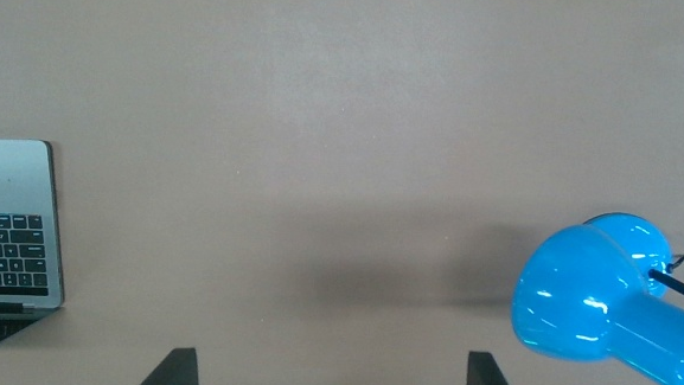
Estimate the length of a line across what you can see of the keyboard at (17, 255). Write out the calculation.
Physical size ≈ 10.2 cm
Edges: (17, 215), (17, 294)
Apparent size = 294 − 215 = 79 px
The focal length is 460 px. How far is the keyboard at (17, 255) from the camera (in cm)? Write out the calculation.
Depth = focal length × physical size / apparent size = 460 × 10.2 / 79 = 59.4 cm
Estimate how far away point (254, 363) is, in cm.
59.9
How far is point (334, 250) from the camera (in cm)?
57.7
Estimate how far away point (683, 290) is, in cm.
50.8
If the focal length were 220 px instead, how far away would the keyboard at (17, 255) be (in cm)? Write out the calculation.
Depth = focal length × physical size / apparent size = 220 × 10.2 / 79 = 28.4 cm
